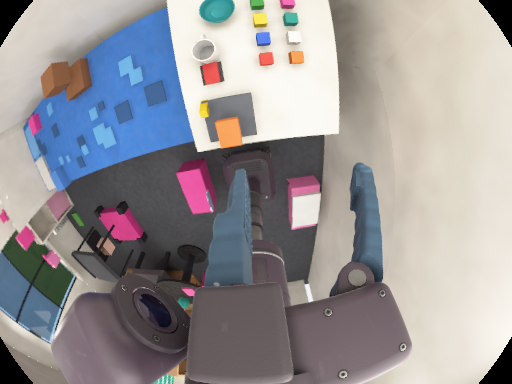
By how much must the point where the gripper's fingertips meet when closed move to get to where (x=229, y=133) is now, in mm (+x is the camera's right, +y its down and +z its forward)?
(-84, -194, 393)

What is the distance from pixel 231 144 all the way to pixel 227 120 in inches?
3.55

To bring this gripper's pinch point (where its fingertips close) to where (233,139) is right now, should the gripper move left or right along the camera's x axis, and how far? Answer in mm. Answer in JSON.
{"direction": "left", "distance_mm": 71}

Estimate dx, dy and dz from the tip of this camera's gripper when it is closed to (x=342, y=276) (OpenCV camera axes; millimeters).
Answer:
(56, 58, -122)

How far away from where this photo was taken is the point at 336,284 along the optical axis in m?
0.084

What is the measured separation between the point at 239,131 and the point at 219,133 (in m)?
0.071

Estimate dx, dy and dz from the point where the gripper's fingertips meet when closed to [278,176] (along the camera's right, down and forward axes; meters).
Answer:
(0.230, -0.141, 1.523)

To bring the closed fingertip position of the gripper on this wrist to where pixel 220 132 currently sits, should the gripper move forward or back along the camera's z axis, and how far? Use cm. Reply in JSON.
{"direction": "forward", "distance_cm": 38.8}

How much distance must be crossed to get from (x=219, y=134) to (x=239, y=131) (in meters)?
0.072

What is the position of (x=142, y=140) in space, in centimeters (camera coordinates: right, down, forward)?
(-71.0, -32.2, 91.8)

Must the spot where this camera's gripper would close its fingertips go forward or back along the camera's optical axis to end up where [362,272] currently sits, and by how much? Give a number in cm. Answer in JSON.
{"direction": "back", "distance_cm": 12.4}

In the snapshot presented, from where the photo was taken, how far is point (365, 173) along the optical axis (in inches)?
6.07

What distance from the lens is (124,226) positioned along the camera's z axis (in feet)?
6.121

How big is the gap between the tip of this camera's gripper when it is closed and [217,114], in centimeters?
51.6

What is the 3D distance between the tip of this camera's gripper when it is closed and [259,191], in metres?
1.135

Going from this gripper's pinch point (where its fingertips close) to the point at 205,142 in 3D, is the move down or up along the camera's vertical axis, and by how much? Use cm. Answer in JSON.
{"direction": "up", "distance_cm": 19.3}

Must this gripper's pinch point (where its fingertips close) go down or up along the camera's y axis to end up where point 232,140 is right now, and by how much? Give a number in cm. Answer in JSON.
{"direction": "up", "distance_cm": 17.2}

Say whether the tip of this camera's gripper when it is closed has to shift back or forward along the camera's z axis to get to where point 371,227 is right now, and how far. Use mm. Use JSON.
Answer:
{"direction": "back", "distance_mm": 102}

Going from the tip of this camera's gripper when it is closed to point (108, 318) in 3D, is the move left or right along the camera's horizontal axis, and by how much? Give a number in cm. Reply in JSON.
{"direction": "left", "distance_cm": 3.9}

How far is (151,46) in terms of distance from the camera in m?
0.609
